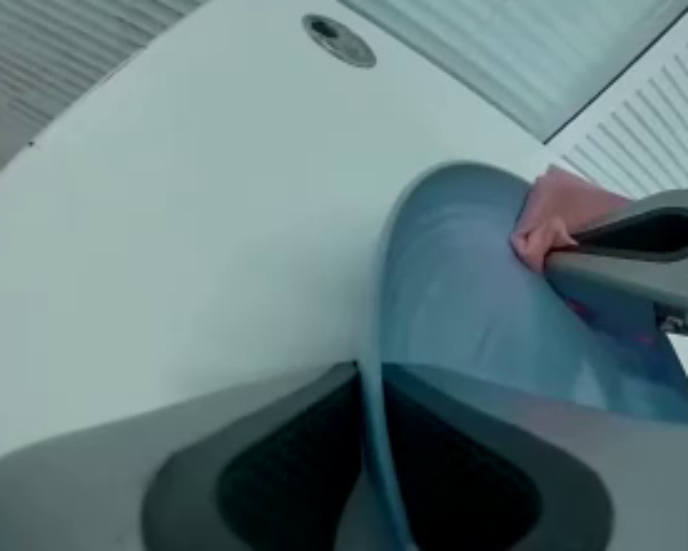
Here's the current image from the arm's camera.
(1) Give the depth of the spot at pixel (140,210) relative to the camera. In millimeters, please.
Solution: 113
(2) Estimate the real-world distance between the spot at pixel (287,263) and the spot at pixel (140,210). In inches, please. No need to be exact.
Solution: 2
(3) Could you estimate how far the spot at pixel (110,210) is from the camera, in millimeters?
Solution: 107
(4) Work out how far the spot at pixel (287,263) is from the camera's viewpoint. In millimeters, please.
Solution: 137
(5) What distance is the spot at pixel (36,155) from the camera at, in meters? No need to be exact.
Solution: 0.10
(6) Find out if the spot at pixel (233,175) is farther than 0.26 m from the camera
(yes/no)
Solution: No
